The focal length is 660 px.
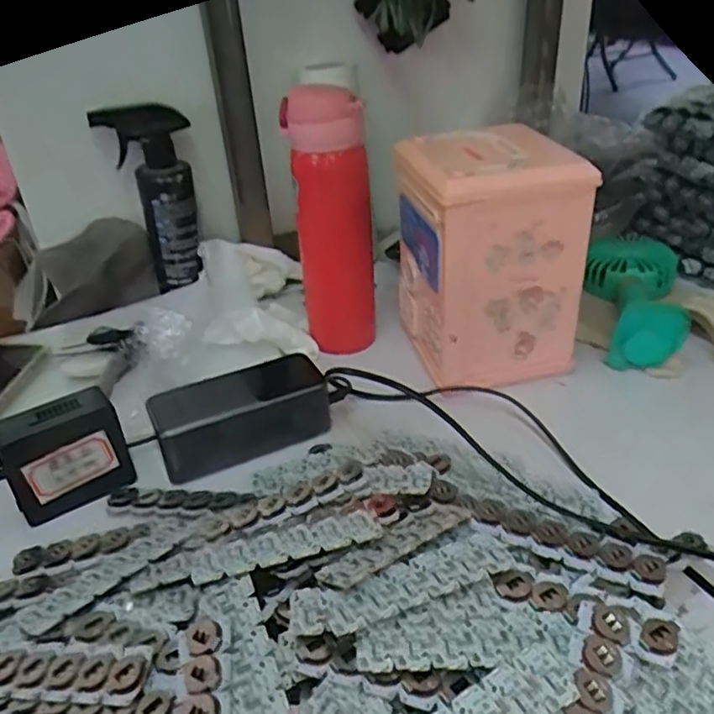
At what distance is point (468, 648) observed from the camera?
0.33 m

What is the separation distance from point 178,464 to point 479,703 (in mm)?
267

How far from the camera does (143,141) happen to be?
689mm

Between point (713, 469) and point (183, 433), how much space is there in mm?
378

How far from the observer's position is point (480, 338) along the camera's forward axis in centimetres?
54.7

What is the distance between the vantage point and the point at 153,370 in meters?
0.50

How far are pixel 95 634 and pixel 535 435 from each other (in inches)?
12.65

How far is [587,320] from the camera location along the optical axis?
615mm

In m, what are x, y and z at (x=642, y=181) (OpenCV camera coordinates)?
(0.321, -0.198, 0.748)

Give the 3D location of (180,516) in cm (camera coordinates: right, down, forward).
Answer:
(-12.0, 10.8, 45.1)

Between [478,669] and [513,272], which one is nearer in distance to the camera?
[478,669]

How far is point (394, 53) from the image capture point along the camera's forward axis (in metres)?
0.73

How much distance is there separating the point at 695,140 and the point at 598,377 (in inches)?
11.35

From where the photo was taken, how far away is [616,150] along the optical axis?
2.450 ft

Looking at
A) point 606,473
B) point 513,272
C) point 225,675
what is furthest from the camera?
point 513,272

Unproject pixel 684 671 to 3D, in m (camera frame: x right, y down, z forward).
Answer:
(0.164, 0.158, 0.333)

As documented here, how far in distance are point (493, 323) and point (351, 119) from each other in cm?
20.0

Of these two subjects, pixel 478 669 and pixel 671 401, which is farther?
pixel 671 401

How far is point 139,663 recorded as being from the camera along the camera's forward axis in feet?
1.09

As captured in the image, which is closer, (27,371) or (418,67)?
(27,371)

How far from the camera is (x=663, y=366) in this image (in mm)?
575

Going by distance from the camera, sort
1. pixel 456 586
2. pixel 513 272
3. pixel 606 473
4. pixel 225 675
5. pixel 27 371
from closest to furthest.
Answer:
pixel 225 675
pixel 456 586
pixel 606 473
pixel 513 272
pixel 27 371

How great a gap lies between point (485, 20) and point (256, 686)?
0.75 metres
